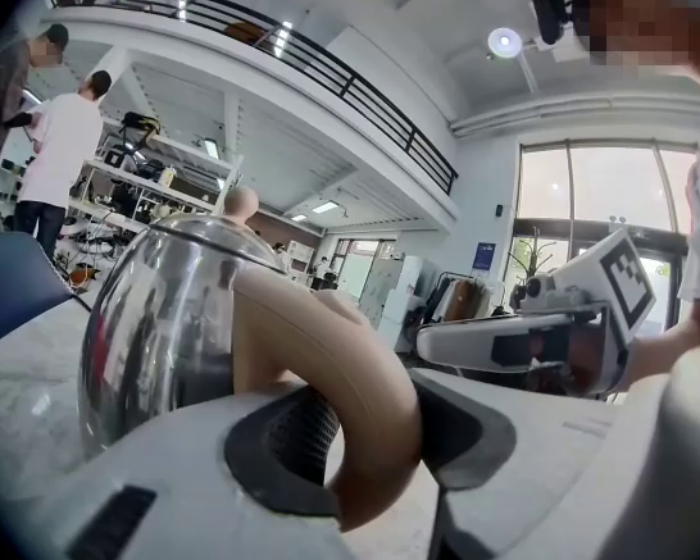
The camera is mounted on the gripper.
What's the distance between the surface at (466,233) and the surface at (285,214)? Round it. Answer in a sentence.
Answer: The 3D distance between the surface at (466,233) and the surface at (285,214) comes to 5.1m.
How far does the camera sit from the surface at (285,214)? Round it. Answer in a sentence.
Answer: Seen from the camera, the surface at (285,214) lies at a depth of 5.8m.
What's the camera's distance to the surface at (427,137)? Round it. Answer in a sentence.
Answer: The depth of the surface at (427,137) is 3.0m.
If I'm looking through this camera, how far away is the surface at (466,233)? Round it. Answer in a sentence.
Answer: Along the camera's viewing axis, the surface at (466,233) is 3.0m out.
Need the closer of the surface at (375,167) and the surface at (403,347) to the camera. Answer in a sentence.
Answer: Of the two, the surface at (375,167) and the surface at (403,347), the one nearest the camera is the surface at (375,167).
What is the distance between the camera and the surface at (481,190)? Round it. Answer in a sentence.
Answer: The surface at (481,190) has a depth from the camera of 2.9m.
